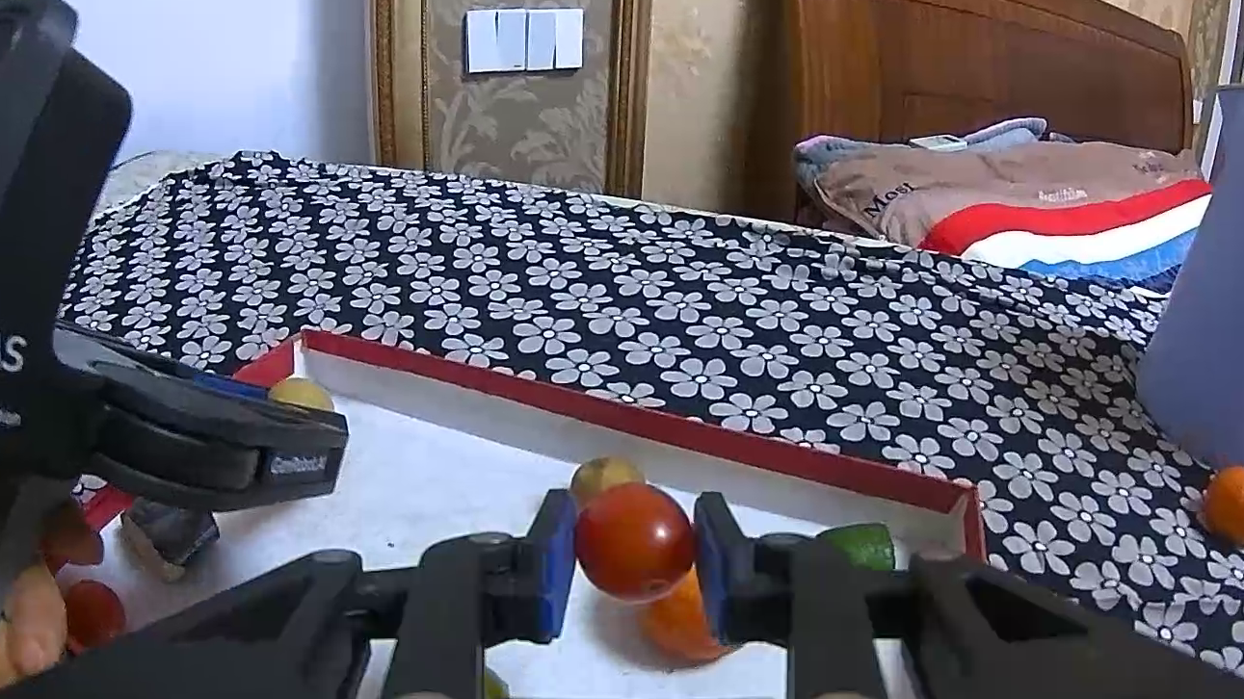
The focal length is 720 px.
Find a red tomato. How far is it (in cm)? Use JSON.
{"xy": [632, 528], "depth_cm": 13.1}
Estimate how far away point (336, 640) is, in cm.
7.2
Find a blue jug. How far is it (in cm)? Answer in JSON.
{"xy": [1221, 401], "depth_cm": 32.2}
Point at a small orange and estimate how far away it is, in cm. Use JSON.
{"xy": [1236, 502], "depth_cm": 26.4}
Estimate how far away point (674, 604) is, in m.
0.22
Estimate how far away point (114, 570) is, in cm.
22.3
